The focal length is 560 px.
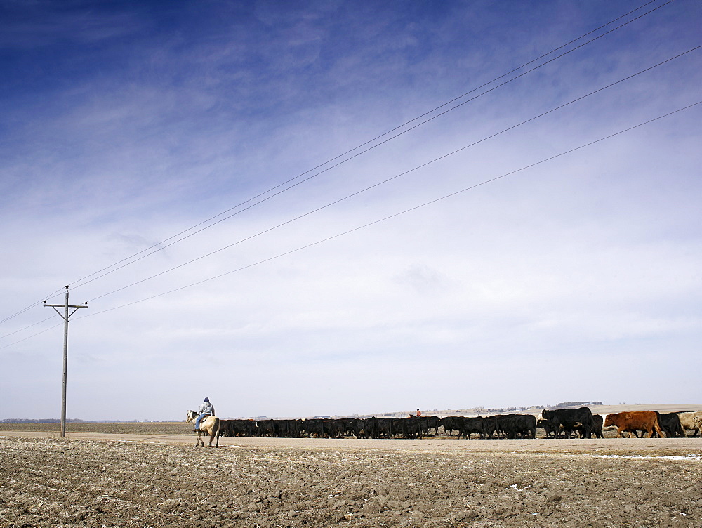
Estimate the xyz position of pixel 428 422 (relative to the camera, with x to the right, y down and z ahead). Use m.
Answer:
(5.54, 11.30, 40.12)

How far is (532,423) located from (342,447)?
1427 centimetres

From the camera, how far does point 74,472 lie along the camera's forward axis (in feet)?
53.0

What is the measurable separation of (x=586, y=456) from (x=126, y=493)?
14.7 m

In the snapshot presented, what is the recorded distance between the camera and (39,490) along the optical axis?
43.9 feet

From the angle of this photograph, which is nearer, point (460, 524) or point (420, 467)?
point (460, 524)

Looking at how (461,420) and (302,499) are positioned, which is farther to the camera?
(461,420)

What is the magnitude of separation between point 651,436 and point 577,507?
924 inches

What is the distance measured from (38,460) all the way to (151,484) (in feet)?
21.2

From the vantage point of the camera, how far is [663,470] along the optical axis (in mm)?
15336

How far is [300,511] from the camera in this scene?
12.1 metres

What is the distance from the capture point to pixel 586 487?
533 inches

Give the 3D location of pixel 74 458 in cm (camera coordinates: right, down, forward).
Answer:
(-954, 668, 1936)

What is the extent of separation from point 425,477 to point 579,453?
847 centimetres

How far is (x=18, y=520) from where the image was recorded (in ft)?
35.2

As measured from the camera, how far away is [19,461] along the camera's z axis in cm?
1800

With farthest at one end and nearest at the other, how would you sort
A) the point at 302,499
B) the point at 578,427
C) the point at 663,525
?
the point at 578,427 > the point at 302,499 > the point at 663,525

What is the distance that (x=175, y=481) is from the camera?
15.0m

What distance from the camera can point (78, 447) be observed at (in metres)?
23.8

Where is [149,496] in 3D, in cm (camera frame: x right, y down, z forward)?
(-473, 548, 1323)

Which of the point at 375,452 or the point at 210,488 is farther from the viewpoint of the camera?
the point at 375,452

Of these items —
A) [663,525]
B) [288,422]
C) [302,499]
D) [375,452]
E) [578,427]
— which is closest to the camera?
[663,525]

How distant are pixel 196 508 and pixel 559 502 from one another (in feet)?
26.2
